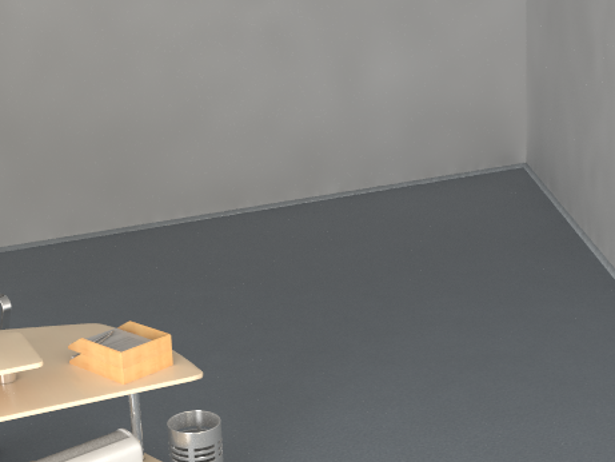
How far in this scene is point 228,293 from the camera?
724 cm

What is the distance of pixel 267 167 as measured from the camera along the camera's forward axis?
30.0ft

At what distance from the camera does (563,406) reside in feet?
18.1

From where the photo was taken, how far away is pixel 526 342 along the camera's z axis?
6292 mm

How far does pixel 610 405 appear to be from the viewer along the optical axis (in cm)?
551

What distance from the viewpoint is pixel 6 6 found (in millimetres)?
7957

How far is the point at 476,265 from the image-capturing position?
7607mm

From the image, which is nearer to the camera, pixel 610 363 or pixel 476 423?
pixel 476 423

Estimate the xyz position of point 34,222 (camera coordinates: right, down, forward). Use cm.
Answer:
(-197, -6, 839)

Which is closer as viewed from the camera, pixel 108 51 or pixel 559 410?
pixel 559 410

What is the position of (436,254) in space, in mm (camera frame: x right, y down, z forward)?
(839, 150, 7860)

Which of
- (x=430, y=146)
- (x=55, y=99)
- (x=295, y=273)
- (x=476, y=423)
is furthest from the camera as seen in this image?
(x=430, y=146)

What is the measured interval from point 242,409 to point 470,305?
1840 millimetres

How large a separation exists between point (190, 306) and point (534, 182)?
374 centimetres

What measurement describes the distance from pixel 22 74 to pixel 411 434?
4238mm

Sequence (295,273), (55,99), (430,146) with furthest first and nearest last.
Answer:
(430,146), (55,99), (295,273)

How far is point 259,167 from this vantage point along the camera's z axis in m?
9.11

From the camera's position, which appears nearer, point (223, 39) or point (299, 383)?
point (299, 383)

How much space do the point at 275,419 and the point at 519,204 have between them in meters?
4.09

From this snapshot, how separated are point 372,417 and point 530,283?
211cm

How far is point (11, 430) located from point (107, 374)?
61.8 inches

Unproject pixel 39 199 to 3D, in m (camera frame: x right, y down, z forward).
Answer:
(-1.93, -0.22, 8.37)

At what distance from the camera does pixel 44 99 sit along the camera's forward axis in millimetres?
8226
